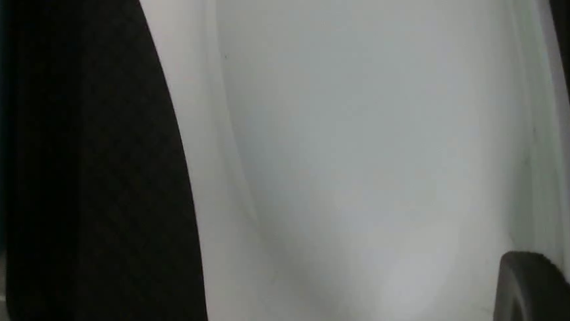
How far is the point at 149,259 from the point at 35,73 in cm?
12.6

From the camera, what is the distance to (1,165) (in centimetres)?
34.6

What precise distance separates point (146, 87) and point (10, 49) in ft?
0.283

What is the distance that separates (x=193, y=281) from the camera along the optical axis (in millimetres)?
315

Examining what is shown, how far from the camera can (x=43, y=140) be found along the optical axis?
1.143 feet

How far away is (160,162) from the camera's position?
32.4 cm

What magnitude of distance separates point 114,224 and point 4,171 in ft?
0.234

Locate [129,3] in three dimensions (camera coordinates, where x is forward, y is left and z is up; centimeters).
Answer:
(33.5, 8.5, 8.6)

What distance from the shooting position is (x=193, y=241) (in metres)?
0.316

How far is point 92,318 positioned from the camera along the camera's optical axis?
0.335 meters

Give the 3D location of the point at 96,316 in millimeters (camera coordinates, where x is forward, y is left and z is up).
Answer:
(334, 100, -83)

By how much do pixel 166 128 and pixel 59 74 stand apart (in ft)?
0.250

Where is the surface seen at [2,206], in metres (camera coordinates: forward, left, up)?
(0.348, 0.156, -0.025)

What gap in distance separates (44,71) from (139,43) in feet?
0.202

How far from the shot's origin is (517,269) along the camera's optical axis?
0.105 meters

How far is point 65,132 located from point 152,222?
74 mm

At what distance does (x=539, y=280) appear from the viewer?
0.100 m

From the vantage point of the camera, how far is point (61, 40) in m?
0.349
